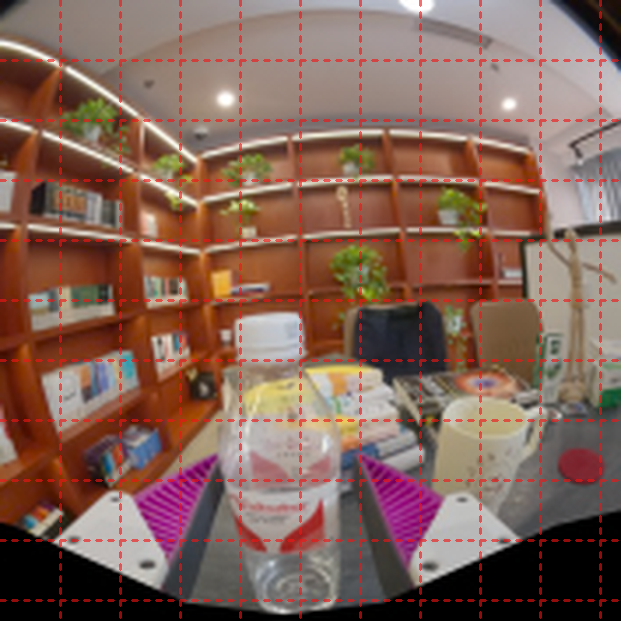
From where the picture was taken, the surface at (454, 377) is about 0.53 m away.
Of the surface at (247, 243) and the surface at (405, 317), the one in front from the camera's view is the surface at (405, 317).
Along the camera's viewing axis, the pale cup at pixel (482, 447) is 0.20 m out.
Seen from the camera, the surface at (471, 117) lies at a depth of 2.01 m.
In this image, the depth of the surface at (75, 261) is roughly 1.31 m.
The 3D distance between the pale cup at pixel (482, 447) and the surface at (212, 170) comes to 2.91 m.
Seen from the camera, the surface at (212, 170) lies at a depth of 2.52 m.
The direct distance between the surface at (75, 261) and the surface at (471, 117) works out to 3.19 m.
